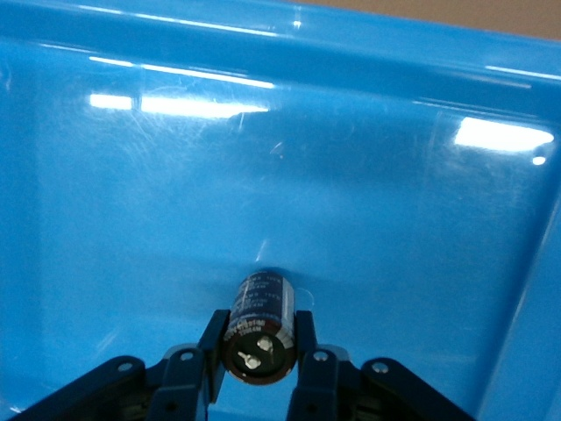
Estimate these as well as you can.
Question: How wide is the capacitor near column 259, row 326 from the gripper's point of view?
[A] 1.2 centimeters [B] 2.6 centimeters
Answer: B

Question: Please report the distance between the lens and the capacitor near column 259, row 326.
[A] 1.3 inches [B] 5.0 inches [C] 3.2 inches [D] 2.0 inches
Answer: B

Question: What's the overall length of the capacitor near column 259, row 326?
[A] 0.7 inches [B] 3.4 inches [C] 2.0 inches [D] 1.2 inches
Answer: C

